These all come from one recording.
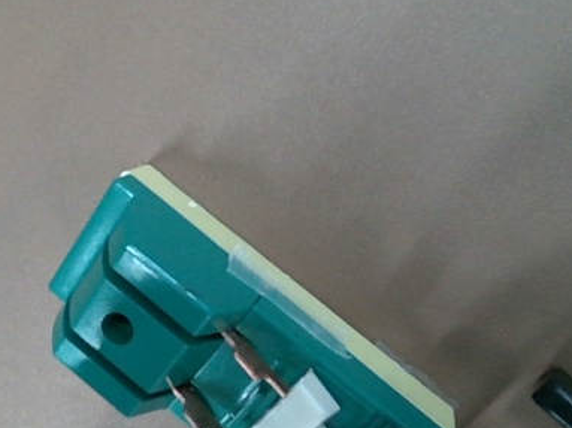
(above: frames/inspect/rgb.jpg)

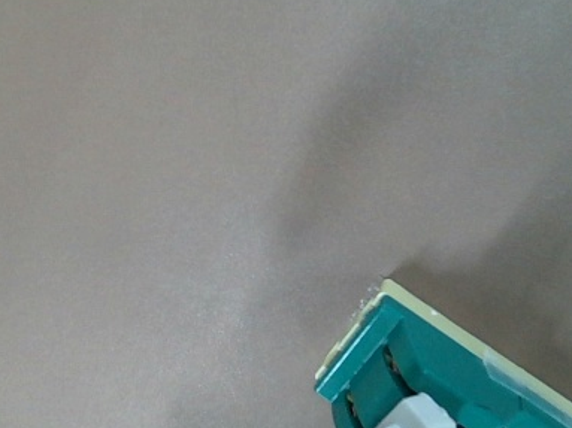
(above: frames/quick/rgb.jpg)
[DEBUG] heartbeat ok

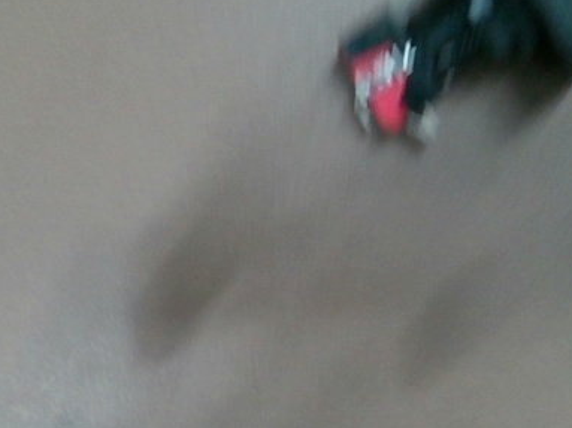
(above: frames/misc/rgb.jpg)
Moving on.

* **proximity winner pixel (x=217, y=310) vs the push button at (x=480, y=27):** the push button at (x=480, y=27)
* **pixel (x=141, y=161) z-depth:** 17.8cm
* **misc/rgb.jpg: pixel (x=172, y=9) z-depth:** 17.3cm
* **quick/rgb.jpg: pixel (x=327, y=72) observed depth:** 20.6cm
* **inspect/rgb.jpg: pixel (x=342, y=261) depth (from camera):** 17.2cm
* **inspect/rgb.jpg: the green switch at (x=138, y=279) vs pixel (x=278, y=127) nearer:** the green switch at (x=138, y=279)
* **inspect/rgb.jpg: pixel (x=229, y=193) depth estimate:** 17.4cm
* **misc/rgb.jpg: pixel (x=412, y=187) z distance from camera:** 17.6cm
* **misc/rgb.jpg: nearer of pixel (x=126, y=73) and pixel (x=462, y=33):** pixel (x=462, y=33)
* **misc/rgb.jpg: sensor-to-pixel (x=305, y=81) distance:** 17.4cm
